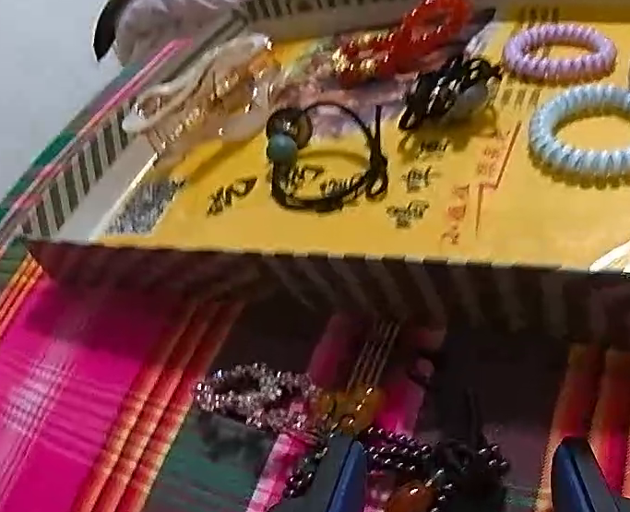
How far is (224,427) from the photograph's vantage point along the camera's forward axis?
0.169 m

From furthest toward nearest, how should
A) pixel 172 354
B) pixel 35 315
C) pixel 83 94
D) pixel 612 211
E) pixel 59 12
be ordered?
1. pixel 83 94
2. pixel 59 12
3. pixel 35 315
4. pixel 172 354
5. pixel 612 211

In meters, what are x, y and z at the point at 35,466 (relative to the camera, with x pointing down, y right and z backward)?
(0.074, -0.111, -0.189)

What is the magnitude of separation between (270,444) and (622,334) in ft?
0.337

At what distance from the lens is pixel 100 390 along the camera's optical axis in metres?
0.203

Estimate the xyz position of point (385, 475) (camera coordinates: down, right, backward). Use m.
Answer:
(0.055, 0.016, -0.136)

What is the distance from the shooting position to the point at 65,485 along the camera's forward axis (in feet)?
0.580

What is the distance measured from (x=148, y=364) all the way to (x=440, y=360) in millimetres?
107

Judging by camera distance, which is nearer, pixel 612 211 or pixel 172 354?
pixel 612 211

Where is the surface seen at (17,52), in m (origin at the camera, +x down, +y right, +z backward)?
(-0.515, -0.778, -1.236)

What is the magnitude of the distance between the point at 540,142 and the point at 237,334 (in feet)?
0.417

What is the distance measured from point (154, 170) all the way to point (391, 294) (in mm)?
191

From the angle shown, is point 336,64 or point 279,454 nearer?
point 279,454

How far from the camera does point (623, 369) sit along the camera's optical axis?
0.132 m

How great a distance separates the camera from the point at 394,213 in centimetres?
20.2

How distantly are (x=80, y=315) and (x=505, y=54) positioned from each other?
0.226m

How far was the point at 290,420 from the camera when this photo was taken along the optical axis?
0.522 feet

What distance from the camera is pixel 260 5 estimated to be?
0.369 metres

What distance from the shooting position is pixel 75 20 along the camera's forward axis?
4.457 ft

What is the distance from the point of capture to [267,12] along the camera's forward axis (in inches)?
14.55

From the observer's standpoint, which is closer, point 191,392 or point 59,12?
point 191,392

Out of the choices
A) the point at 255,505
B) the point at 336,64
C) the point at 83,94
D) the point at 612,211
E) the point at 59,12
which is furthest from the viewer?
the point at 83,94

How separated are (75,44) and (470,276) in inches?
60.85
